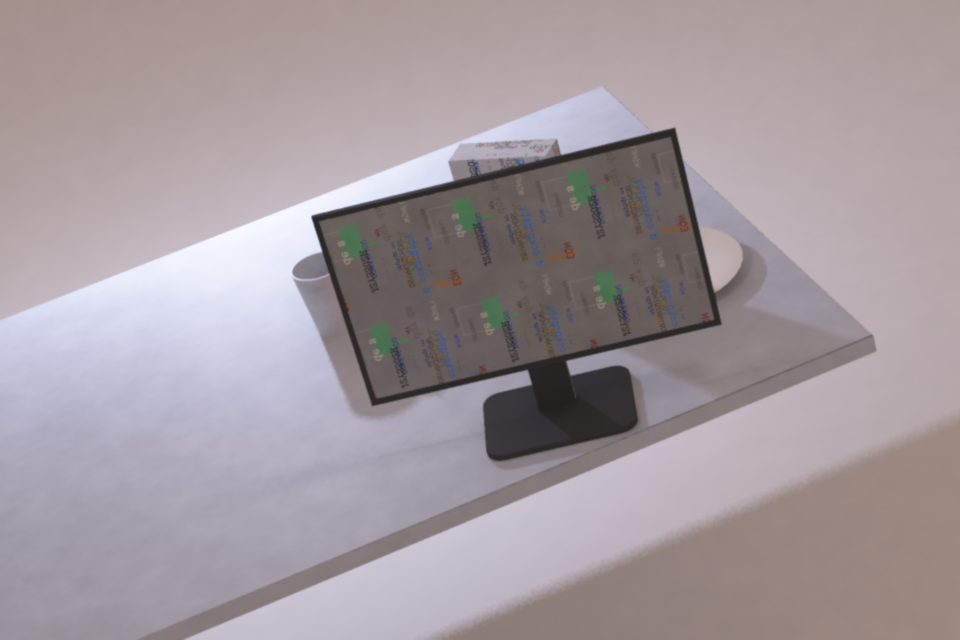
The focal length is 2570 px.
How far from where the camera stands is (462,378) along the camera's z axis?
3.642m

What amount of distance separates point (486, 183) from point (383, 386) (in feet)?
1.156

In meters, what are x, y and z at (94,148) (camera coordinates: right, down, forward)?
(-0.965, -0.429, 6.423)

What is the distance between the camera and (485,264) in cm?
355.0

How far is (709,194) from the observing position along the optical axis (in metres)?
4.128

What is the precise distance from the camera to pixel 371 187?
4.449 m

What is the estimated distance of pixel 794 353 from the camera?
3669 millimetres

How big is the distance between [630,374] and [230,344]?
2.381 ft

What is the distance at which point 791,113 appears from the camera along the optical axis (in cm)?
565.6

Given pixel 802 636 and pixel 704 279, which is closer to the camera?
pixel 704 279

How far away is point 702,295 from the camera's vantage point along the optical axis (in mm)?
3588

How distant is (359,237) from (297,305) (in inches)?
25.71

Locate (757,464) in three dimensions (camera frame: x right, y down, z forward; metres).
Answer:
(0.493, 0.257, 4.556)

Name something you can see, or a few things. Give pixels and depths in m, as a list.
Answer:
- cup (318, 294): 3.991 m

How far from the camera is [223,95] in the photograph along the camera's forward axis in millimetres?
6503

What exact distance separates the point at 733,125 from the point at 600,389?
2.085 metres

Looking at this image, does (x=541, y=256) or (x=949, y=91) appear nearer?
(x=541, y=256)

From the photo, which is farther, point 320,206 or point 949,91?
point 949,91
